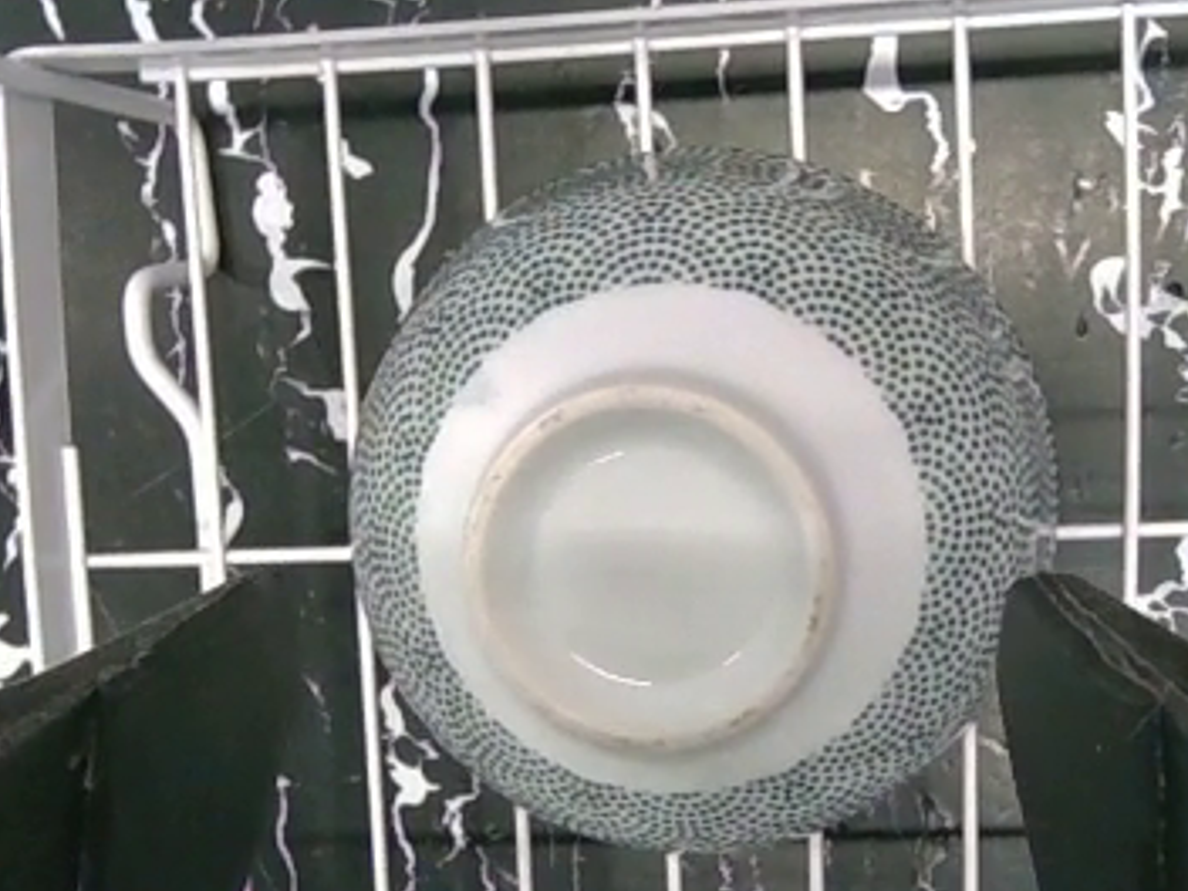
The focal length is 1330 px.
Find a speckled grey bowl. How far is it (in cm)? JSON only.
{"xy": [754, 281], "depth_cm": 17.7}
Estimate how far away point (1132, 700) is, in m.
0.11
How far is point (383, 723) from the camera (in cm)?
28.3
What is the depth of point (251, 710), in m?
0.13
